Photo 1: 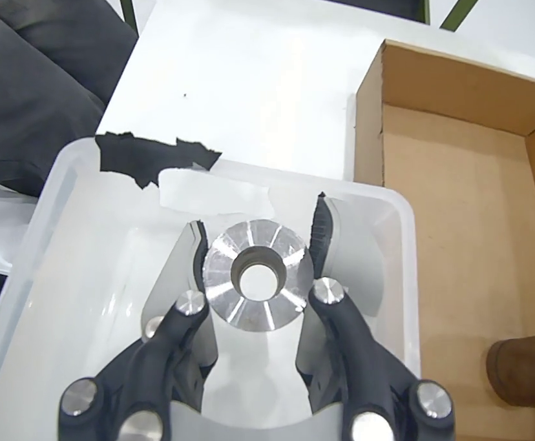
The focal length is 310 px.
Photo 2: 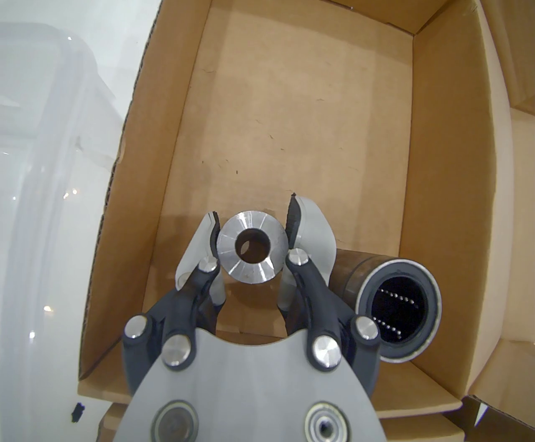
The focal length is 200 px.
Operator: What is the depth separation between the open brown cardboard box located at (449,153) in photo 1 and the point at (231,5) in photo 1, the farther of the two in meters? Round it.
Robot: About 0.06 m.
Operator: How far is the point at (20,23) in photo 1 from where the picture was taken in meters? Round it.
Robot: The camera is 0.40 m from the point at (20,23) in photo 1.
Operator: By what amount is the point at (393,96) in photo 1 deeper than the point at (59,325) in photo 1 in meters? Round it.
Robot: Looks like 0.11 m.
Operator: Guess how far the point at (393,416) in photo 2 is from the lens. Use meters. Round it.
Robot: About 0.09 m from the camera.
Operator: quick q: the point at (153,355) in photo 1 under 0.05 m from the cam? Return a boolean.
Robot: False
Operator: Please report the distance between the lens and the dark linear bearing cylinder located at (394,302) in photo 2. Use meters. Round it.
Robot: Depth: 0.11 m.
